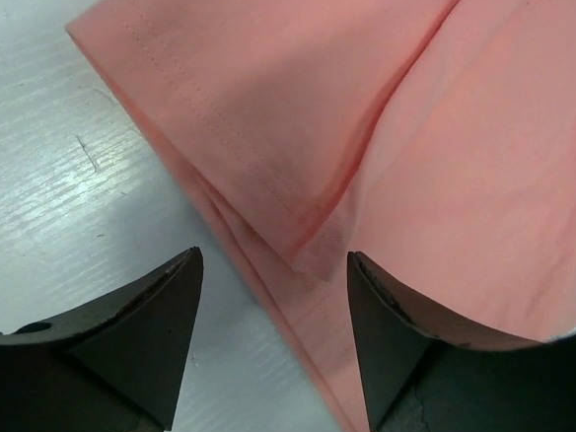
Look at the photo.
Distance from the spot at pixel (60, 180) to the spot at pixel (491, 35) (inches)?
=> 8.5 inches
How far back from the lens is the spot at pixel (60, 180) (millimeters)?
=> 155 millimeters
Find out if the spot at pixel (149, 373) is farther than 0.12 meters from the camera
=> No
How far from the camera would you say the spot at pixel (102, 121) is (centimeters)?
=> 15.6 centimeters
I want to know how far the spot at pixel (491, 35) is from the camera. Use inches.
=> 7.7 inches
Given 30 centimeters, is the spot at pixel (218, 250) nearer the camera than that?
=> Yes
